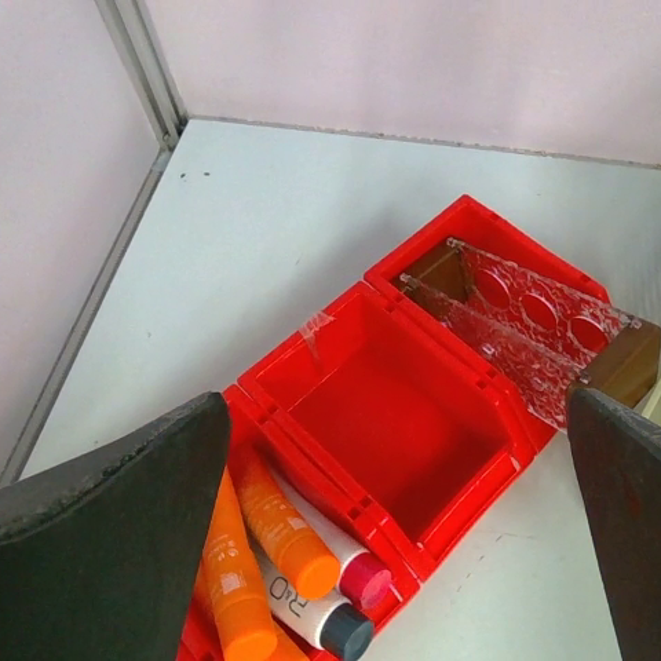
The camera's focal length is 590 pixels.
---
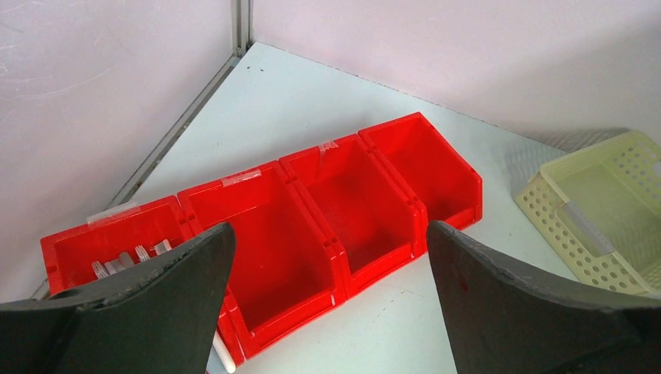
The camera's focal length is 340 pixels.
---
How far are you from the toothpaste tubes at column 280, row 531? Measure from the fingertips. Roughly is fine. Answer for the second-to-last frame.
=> 9 inches.
